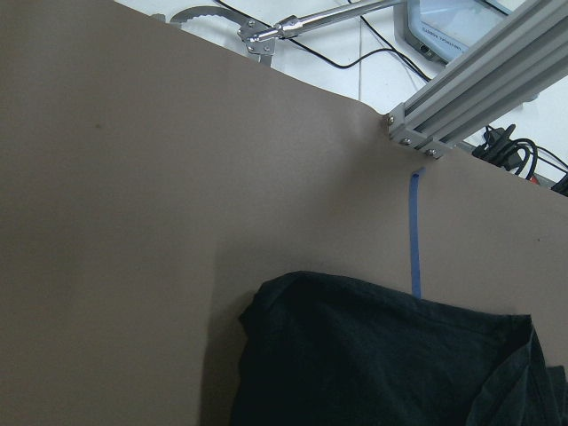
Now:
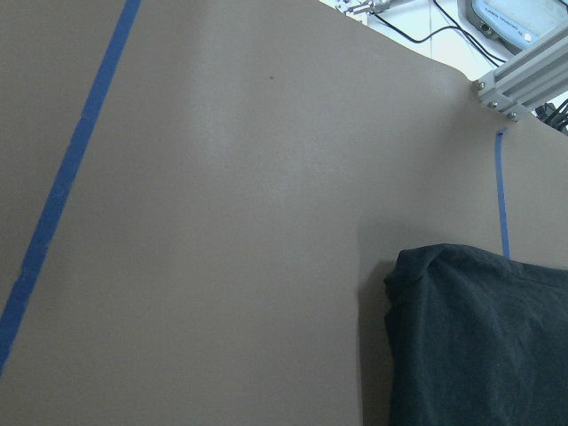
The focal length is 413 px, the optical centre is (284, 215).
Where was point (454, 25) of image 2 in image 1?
[389, 47]
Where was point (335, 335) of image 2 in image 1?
out of view
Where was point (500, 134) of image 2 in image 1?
[416, 175]
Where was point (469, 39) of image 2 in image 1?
[405, 62]
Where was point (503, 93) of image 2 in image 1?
[415, 129]
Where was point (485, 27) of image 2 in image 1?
[425, 49]
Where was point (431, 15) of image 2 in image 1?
[362, 37]
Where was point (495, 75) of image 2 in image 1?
[405, 109]
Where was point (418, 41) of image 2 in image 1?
[344, 66]
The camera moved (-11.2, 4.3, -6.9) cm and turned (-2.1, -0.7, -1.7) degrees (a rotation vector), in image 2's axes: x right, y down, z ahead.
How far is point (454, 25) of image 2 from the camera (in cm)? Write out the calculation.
Match in image 1: (389, 47)
Lens distortion: small
Without the rotation = (389, 47) rotated by (2.1, 0.7, 1.7) degrees = (401, 32)
Parallax in x = 401 - 454 = -53 px
Pixels from centre = 401 - 284 = 117 px
Depth = (focal length * move right - pixels from centre * move ahead) / parallax = (413 * (-11.2) - 117 * (-6.9)) / (-53) = (-4625.6 - (-807.3)) / (-53) = -3818.3 / (-53) = 72.0 cm
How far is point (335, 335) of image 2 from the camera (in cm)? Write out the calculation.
Match in image 1: out of view, so can't triangulate
Estimated depth: about 30.5 cm
